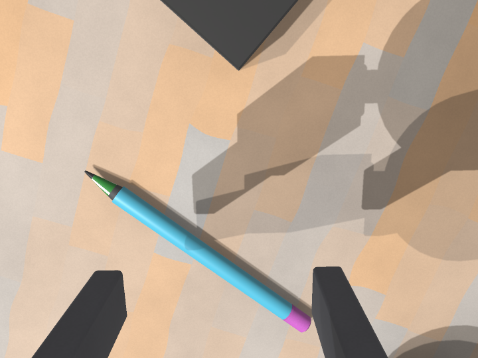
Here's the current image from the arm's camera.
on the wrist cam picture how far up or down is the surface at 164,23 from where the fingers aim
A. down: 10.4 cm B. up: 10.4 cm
B

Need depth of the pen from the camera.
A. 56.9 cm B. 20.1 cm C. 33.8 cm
B

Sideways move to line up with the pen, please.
Left: 1.1 cm.

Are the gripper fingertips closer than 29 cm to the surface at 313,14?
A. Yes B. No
A

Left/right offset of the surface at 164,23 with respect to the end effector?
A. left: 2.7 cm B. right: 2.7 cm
A

